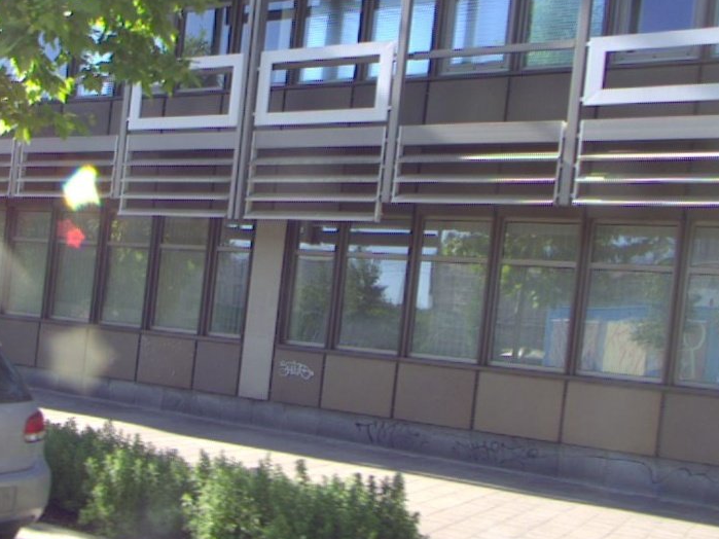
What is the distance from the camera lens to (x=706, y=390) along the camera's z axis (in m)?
13.8

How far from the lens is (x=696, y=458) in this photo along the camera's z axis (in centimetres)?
1363

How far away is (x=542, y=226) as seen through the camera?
15285 millimetres

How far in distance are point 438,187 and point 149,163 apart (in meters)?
5.30

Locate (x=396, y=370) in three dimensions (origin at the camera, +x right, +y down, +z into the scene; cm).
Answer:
(53, 148, 1553)

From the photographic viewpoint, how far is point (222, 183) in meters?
16.0

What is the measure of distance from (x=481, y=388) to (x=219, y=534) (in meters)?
8.64

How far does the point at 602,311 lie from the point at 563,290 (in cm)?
62

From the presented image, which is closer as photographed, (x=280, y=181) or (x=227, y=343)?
(x=280, y=181)

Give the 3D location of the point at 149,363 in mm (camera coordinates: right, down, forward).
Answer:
(-3688, 1582, 17542)

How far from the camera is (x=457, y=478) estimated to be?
13288mm

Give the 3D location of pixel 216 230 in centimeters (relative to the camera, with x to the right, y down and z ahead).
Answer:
(-247, -65, 1742)

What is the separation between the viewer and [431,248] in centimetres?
1598

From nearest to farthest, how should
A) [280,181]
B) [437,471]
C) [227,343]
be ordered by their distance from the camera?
[437,471] < [280,181] < [227,343]

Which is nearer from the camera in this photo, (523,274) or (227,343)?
(523,274)

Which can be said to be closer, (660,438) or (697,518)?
(697,518)

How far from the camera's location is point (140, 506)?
23.9 ft

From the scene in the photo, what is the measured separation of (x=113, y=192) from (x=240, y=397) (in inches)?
158

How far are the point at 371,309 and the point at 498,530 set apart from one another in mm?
12465

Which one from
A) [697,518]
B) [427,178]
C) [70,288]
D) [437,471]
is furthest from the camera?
[70,288]

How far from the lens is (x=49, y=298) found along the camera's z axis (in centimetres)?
1900

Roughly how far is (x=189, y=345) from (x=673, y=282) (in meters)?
7.71

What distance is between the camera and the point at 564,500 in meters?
12.4
